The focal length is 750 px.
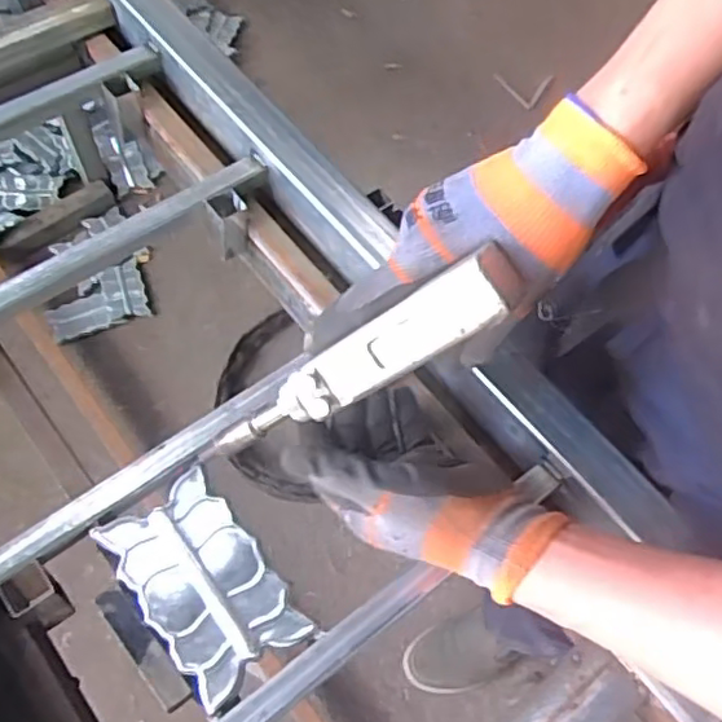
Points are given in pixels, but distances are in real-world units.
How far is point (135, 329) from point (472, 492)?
1216mm

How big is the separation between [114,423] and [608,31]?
158.5 cm

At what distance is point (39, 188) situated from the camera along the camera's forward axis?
5.523 ft

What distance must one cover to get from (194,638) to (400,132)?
5.196ft

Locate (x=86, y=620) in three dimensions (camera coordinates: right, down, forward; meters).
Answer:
(-0.451, 0.425, 1.230)

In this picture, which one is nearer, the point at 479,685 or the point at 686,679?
the point at 686,679

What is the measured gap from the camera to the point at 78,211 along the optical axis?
1617mm

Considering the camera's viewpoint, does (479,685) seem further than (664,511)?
Yes

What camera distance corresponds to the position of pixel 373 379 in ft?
1.319

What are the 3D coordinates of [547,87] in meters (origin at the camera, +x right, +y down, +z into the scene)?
(0.474, -0.694, 1.903)

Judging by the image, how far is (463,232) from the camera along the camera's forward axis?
385 mm

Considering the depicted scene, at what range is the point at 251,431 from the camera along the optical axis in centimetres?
46.5

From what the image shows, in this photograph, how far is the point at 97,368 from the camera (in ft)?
4.903

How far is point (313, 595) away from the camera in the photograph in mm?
1330

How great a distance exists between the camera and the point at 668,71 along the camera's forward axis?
0.359m

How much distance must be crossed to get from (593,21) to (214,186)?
1751mm

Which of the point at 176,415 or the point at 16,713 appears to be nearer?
the point at 16,713

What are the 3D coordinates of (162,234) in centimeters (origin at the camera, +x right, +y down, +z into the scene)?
(-16.0, -10.2, 60.5)

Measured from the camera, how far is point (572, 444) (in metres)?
0.509

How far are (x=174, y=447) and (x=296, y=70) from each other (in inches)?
62.57

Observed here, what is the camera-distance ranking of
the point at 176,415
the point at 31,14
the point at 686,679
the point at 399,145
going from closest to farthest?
the point at 686,679 → the point at 31,14 → the point at 176,415 → the point at 399,145

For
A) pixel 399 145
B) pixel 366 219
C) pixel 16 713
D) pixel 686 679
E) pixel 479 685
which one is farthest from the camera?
pixel 399 145

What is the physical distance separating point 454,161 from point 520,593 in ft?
5.042
